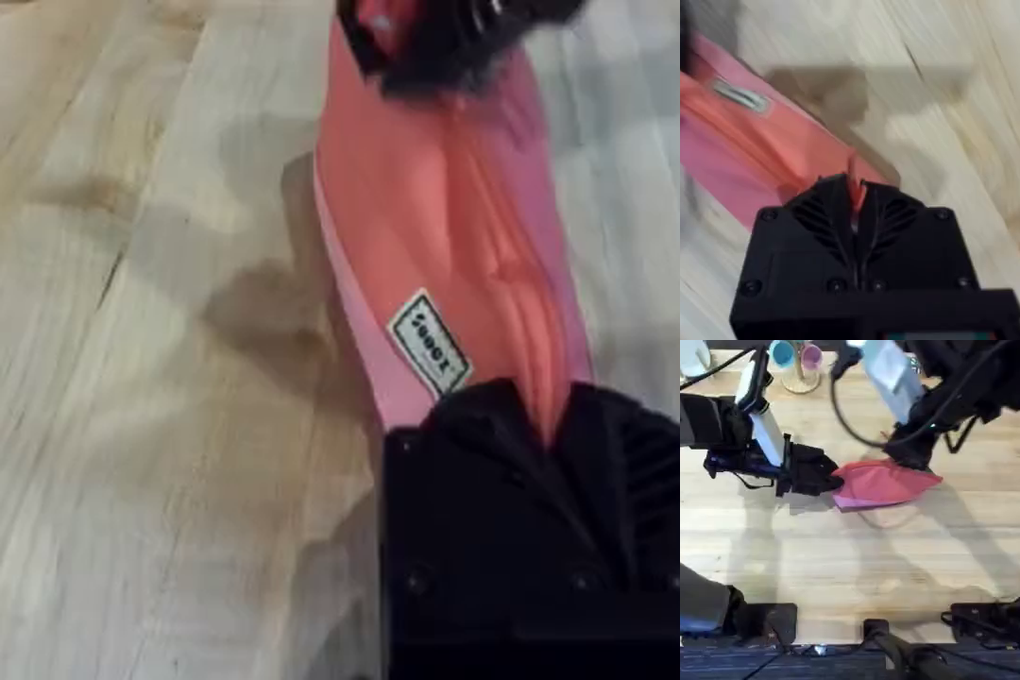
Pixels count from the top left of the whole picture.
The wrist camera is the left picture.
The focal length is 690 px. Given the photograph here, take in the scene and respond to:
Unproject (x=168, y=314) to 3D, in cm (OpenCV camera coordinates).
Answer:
(-6.9, -1.0, 28.4)

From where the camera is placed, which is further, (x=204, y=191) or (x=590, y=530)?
(x=204, y=191)

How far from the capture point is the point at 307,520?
0.803ft

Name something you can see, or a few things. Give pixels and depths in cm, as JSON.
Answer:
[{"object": "small white label", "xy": [429, 340], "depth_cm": 19.4}]

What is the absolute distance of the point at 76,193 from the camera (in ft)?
1.023

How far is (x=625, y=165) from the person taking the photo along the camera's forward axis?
1.305 feet

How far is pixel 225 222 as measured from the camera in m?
0.318

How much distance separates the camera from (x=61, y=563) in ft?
0.733

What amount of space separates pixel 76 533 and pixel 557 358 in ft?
0.545

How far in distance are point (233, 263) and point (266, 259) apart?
0.015 m

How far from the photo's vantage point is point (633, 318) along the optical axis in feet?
1.080

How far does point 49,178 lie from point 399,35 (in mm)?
175

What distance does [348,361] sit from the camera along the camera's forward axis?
286 millimetres

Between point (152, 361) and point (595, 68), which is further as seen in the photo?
point (595, 68)

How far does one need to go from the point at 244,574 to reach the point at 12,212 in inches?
7.25

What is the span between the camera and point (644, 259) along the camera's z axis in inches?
13.97

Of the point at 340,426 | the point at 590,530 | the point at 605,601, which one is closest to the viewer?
the point at 605,601

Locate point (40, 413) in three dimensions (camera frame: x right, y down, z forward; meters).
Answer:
(-0.107, 0.026, 0.251)
